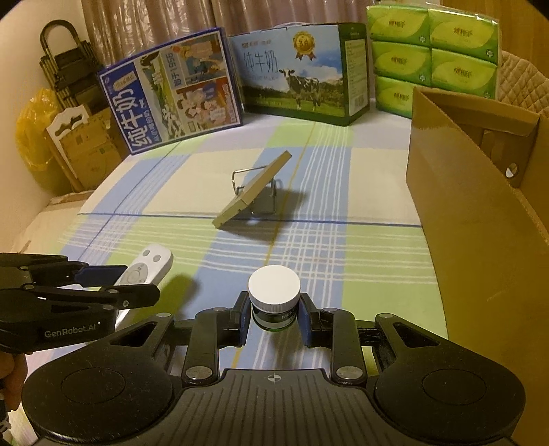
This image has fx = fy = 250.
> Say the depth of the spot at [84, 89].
47.2 in
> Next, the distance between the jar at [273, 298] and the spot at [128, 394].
3.3 in
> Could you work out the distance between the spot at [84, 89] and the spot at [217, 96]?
62.9 in
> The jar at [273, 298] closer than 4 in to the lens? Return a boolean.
False
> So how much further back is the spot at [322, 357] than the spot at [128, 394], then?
5.1 in
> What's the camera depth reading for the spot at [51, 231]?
36.5 in
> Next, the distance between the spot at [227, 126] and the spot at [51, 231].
43.7 in
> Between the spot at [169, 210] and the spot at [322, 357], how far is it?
10.9 in
